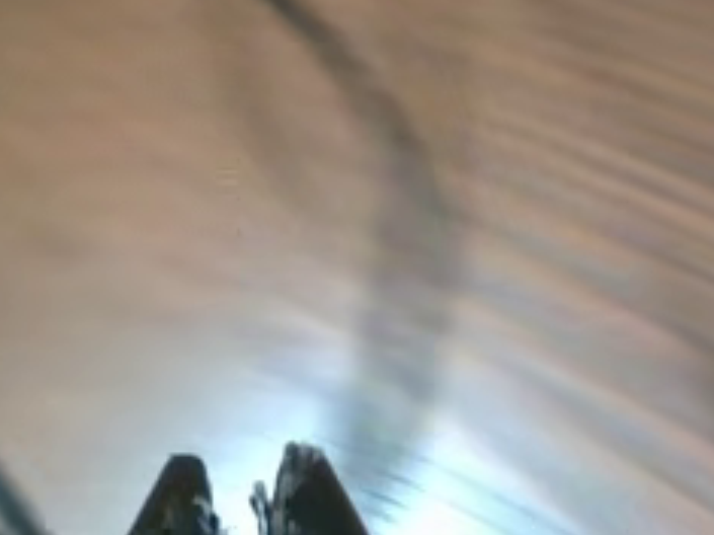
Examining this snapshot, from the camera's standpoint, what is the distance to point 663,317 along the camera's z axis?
9.71 inches

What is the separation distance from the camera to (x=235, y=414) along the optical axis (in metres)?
0.285

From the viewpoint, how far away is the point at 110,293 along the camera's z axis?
0.968ft

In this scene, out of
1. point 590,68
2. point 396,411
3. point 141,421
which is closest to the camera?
point 590,68

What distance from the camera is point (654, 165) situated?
0.802ft

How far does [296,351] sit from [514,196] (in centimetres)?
7.4

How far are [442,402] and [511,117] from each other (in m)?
0.076

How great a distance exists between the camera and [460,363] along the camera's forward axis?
0.263 meters

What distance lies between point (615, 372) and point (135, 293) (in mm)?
136

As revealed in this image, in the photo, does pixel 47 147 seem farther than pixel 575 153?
Yes

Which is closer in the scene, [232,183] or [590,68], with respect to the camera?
[590,68]

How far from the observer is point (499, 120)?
25.5 centimetres

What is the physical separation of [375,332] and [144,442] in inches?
3.20

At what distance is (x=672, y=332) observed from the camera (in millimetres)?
247

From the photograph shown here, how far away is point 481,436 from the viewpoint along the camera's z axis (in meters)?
0.263

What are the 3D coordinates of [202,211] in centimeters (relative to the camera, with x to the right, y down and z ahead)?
(-4.6, -1.6, 28.4)

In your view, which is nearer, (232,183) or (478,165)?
(478,165)

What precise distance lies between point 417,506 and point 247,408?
5.4cm

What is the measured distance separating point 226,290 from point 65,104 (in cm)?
7.8

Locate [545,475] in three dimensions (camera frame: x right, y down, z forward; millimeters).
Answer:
(46, 52, 259)

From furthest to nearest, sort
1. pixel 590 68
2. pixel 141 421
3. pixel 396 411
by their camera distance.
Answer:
1. pixel 141 421
2. pixel 396 411
3. pixel 590 68

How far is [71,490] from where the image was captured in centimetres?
30.6

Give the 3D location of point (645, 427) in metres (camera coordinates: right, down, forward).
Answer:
(0.068, 0.038, 0.250)
